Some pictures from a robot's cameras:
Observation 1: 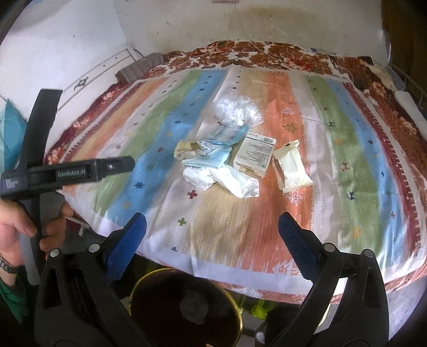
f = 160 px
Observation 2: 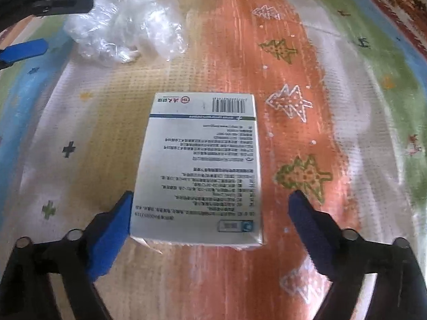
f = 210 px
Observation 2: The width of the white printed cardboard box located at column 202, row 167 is 7 cm.
